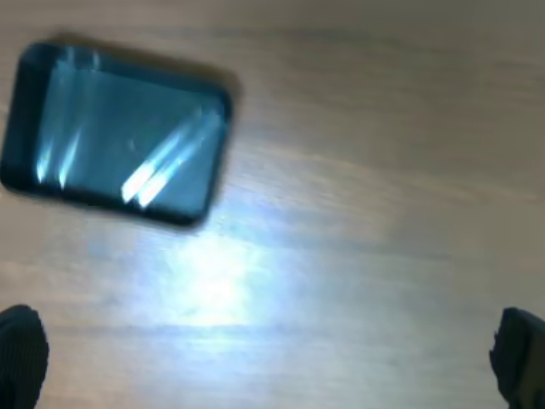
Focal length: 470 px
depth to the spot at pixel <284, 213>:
17 in.
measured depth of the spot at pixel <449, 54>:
17 in.
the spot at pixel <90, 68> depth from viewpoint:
16 in.
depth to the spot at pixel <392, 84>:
17 in.
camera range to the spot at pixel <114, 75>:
16 in.
